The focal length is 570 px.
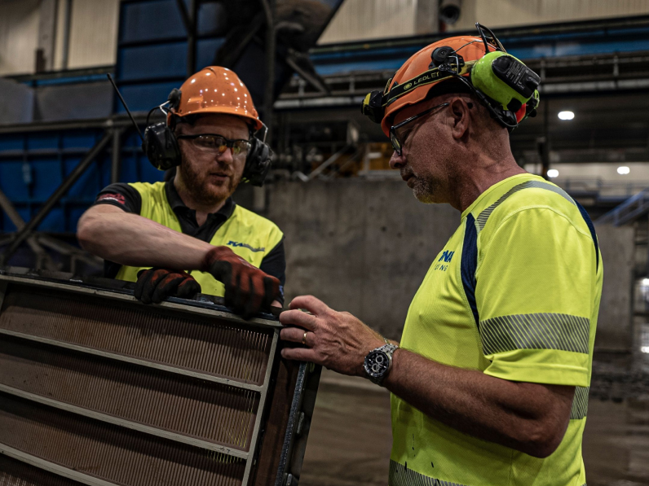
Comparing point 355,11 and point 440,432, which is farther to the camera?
point 355,11

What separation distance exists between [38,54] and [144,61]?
11.9 m

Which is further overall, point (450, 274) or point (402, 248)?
point (402, 248)

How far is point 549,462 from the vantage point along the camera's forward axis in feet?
4.45

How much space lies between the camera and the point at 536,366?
1.20 meters

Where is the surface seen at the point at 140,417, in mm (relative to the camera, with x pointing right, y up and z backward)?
(-547, -519, -1637)

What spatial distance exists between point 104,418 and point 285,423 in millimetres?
572

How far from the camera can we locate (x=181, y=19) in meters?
9.52

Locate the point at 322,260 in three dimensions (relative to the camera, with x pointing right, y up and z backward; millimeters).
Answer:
(-59, -301, -9991)

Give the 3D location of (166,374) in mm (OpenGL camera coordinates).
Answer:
(-474, -394, -1665)

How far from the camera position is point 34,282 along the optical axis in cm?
185

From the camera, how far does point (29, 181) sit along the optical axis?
9319 mm

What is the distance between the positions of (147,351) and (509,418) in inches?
40.7

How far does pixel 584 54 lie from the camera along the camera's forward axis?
13.8 metres

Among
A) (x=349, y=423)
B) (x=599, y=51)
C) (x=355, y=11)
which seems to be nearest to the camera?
(x=349, y=423)

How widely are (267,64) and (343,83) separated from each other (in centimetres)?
583

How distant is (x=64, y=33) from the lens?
19.0m

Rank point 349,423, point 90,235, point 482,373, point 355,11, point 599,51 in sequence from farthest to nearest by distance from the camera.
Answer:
point 355,11 > point 599,51 > point 349,423 > point 90,235 > point 482,373

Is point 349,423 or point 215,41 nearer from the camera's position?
point 349,423

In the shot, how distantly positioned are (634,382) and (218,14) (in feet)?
27.5

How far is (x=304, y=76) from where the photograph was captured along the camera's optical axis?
9.94 metres

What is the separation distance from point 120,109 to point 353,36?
888cm

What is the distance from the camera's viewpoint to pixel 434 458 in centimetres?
140
